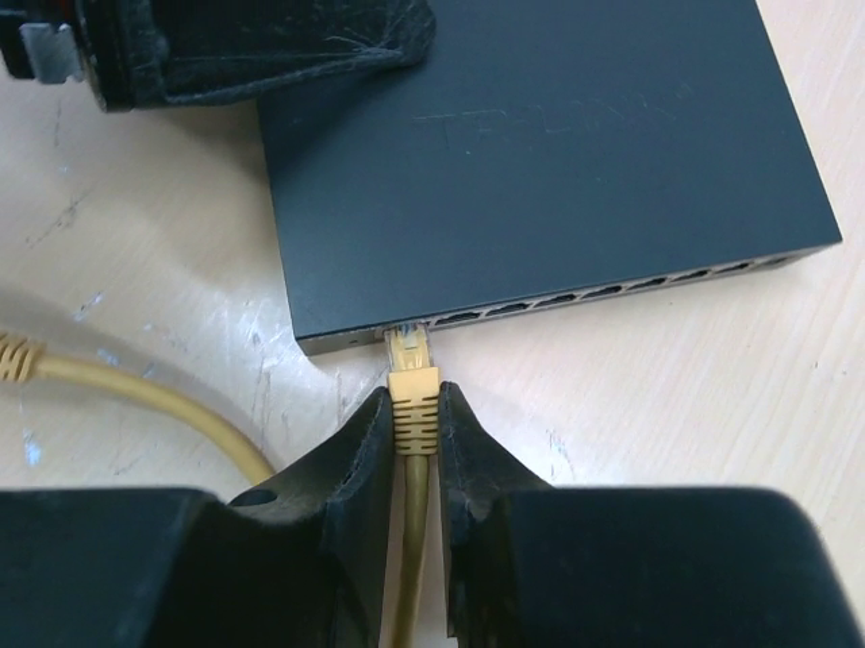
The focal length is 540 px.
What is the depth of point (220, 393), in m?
0.14
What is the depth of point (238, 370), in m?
0.15
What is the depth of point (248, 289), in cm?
15.1
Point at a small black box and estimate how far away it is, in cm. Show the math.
Pixel: (577, 149)
Opposite edges: (273, 196), (789, 98)
Size in the image = √((789 − 273)² + (196 − 98)²) = 525 px
Real size ≈ 14.5 cm
Distance = focal length × real size ÷ size in the image = 540 × 14.5 ÷ 525 = 14.9 cm
